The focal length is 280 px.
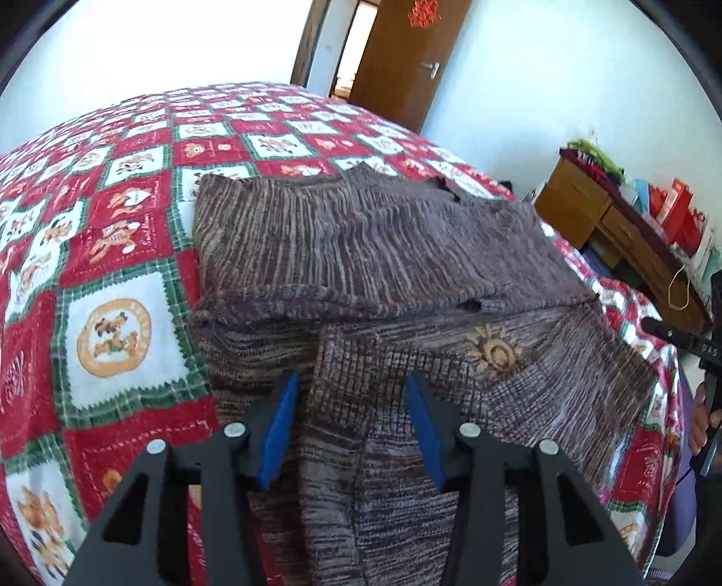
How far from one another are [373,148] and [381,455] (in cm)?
41.8

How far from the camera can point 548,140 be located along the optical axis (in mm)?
1226

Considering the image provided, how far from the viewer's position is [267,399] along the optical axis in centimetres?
8.9

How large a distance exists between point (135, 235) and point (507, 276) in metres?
0.310

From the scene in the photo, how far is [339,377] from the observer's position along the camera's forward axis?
122mm

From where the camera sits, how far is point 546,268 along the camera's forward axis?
259 millimetres

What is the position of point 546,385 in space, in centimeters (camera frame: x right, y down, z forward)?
(13.7, 5.5, 15.6)

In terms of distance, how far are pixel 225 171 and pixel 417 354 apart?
10.04 inches

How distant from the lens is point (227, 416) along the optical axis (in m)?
0.099

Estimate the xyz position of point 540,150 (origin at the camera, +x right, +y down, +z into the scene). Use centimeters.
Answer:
(124.4, -104.3, 130.3)

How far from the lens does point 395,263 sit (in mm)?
192

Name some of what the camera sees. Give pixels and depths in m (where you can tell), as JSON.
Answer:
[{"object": "wooden desk", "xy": [601, 216]}, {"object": "brown striped knit sweater", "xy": [361, 243], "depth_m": 0.196}]

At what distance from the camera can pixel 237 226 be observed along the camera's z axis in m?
0.165

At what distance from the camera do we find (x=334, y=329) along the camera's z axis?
0.139 metres

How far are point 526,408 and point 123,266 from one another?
10.72 inches

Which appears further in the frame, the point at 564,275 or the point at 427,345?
the point at 564,275

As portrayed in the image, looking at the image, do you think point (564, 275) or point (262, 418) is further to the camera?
point (564, 275)

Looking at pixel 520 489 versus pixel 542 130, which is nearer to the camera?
pixel 520 489
